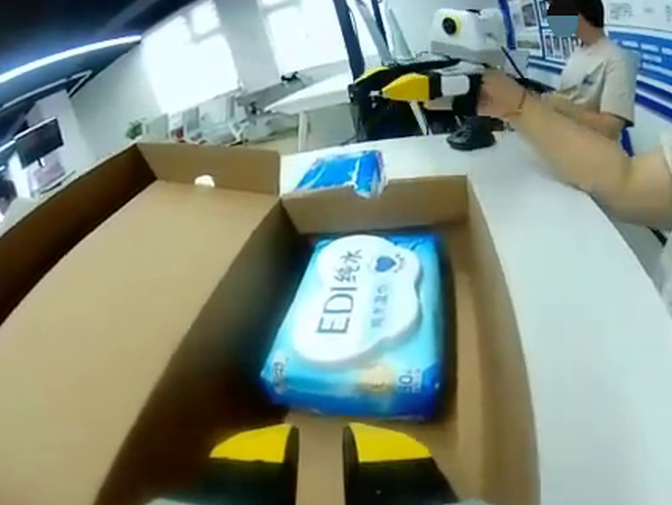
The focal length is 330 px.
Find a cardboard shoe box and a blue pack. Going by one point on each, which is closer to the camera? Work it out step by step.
Cardboard shoe box: pixel (69, 386), depth ~ 12.6 cm
Blue pack: pixel (358, 347), depth ~ 17.0 cm
Comparison: 12.6 < 17.0
Closer to the camera: cardboard shoe box
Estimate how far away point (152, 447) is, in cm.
12.6
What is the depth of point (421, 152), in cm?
52.9
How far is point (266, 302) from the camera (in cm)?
23.5
